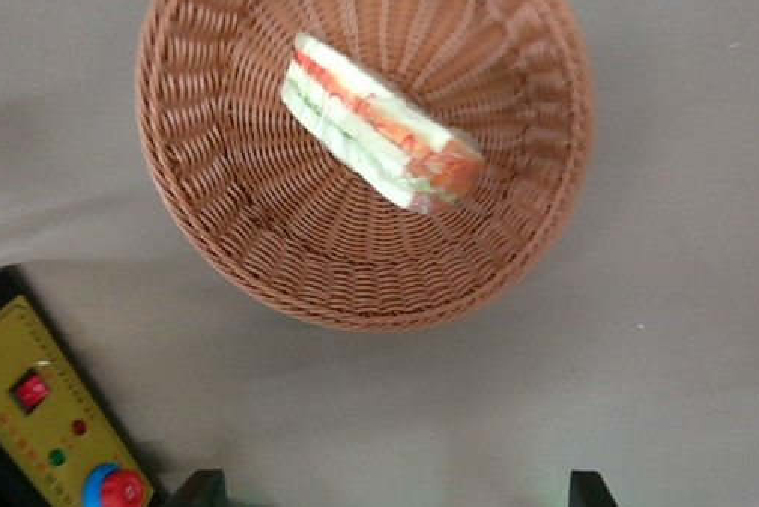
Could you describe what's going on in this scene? A round, brown woven basket sits on a plain grey surface with a wrapped white-bread sandwich inside it. At the lower left is part of a yellow panel with a red switch and coloured buttons or lights, and two dark gripper tips show at the bottom edge.
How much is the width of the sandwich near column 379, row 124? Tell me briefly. Best guess: 2.0 inches.
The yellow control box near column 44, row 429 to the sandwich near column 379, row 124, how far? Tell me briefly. Around 14.3 inches.
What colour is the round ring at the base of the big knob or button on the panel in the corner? Blue
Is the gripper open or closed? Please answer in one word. Open
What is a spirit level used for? It is used to check whether a surface is perfectly horizontal or vertical.
